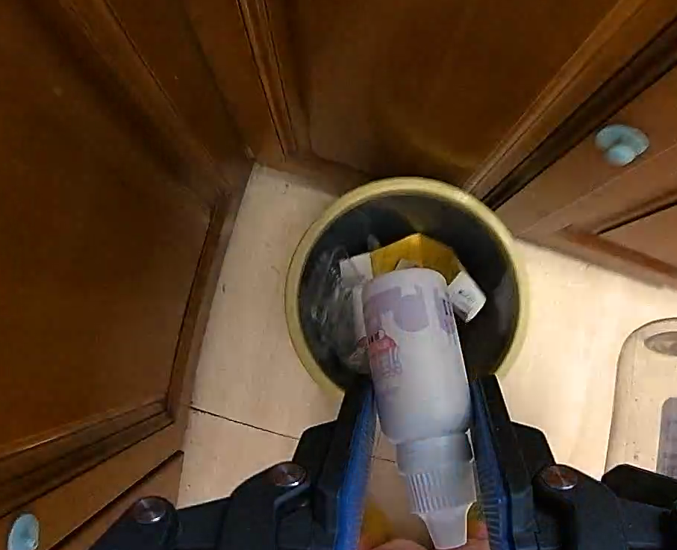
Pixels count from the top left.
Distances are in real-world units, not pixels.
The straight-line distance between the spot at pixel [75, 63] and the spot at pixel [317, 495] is 25.8 cm.
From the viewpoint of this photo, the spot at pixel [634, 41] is 18.8 cm away.
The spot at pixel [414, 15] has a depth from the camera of 25.0 cm.
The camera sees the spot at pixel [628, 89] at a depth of 22.7 cm.
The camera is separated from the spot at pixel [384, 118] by 41.0 cm.
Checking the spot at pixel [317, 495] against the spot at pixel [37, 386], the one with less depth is the spot at pixel [317, 495].
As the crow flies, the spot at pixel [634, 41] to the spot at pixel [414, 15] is 13.3 cm.
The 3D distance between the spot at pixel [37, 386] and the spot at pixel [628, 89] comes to 42.0 cm.
